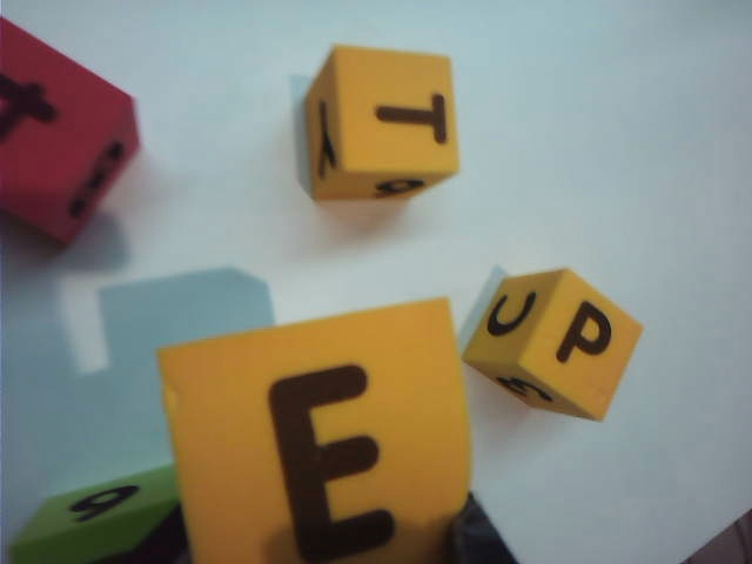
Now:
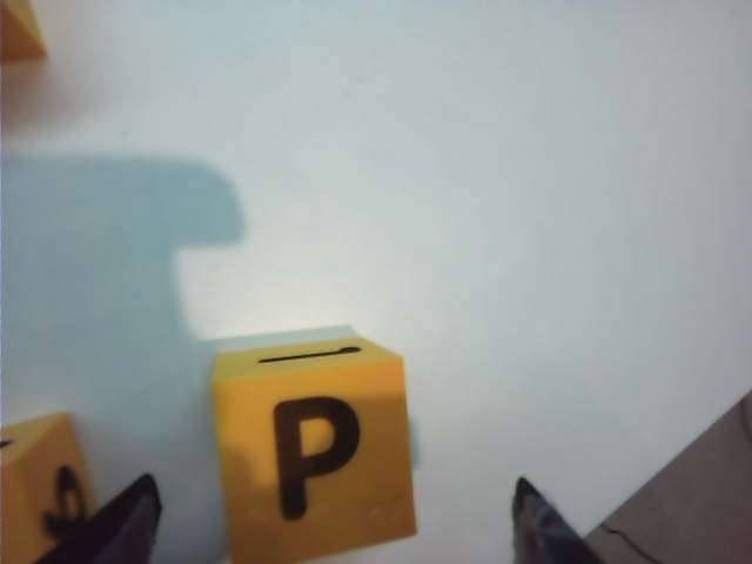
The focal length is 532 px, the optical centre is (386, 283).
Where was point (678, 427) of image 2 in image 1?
[719, 511]
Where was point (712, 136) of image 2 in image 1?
out of view
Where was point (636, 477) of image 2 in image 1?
[691, 543]
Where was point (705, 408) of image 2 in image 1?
[736, 501]
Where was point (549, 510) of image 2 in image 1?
on the gripper
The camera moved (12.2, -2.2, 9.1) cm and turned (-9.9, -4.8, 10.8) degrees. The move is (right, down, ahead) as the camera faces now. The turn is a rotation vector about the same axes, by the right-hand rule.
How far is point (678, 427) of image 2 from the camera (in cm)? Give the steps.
Match in image 1: (719, 511)
Lens distortion: small
Corrected for the turn = (719, 511) rotated by (9.9, 4.8, -10.8) degrees = (796, 350)
Parallax in x = 796 - 678 = 118 px
Pixels from centre = 796 - 386 = 410 px
Depth = (focal length * move right - pixels from centre * move ahead) / parallax = (532 * 12.2 - 410 * 9.1) / 118 = (6490.4 - 3731) / 118 = 2759.4 / 118 = 23.4 cm
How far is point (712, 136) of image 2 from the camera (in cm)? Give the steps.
Match in image 1: out of view, so can't triangulate
Depth: about 23.0 cm
